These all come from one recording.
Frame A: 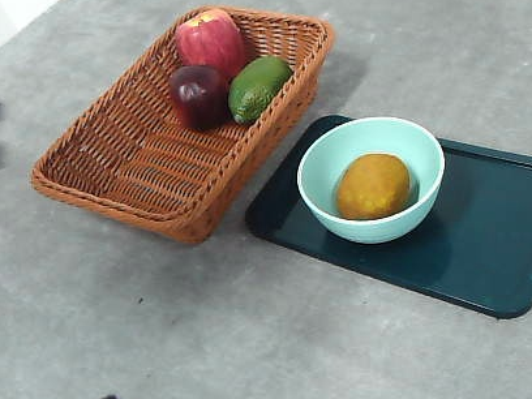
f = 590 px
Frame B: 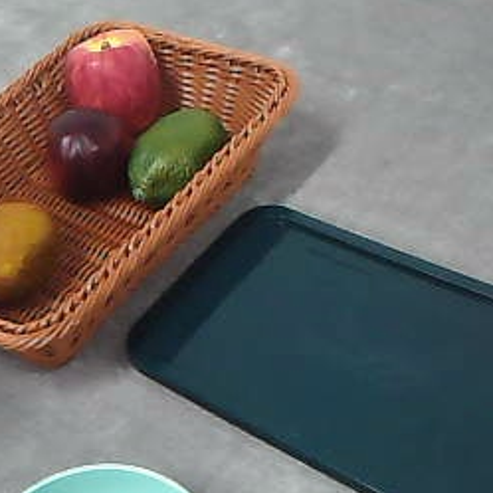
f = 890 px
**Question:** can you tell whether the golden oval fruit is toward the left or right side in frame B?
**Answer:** left

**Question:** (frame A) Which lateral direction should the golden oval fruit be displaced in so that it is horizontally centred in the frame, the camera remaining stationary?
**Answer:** left

